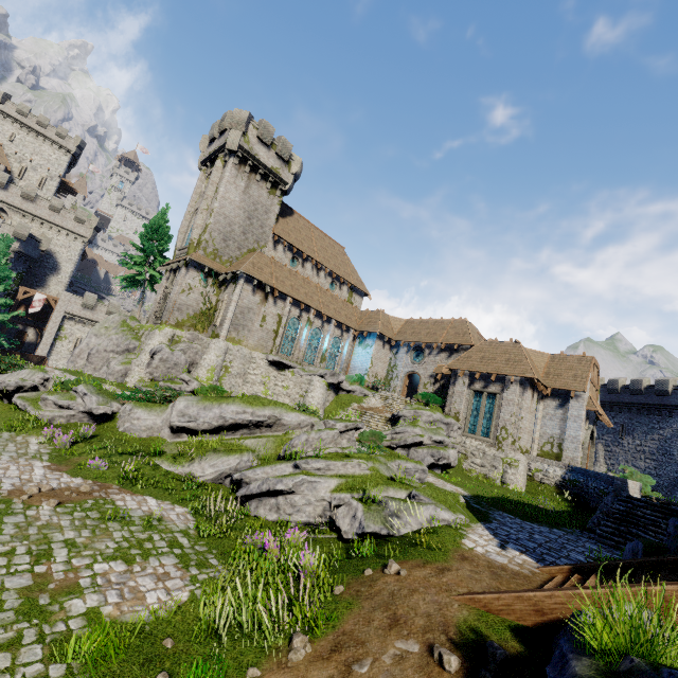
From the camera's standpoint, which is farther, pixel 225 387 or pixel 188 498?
pixel 225 387

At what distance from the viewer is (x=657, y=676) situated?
116 inches

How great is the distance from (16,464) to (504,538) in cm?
1598

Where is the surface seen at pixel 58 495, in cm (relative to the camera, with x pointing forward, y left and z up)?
(1005, 830, -463)

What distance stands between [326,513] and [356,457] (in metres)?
3.27

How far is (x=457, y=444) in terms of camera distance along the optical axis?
82.3 ft

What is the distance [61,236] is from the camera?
49.7 m

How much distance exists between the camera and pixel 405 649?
18.2 feet

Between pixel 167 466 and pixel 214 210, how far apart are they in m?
22.4

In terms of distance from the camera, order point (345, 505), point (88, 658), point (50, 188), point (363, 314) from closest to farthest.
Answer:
point (88, 658) → point (345, 505) → point (363, 314) → point (50, 188)

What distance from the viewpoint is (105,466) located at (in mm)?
12672

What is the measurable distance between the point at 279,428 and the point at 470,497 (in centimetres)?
973

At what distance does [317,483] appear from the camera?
12.0 metres

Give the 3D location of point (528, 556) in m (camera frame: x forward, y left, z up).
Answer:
(8.99, -5.02, -5.77)

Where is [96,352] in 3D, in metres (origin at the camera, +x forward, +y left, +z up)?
(27.19, 19.41, -1.06)

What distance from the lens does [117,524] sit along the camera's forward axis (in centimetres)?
920

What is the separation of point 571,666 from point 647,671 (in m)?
0.77

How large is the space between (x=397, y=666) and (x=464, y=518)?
629 cm

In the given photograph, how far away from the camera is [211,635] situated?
244 inches

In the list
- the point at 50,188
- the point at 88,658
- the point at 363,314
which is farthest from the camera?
the point at 50,188

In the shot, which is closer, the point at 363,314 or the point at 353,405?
the point at 353,405

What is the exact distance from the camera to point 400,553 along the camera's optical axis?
8.59 metres

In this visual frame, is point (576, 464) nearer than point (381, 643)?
No
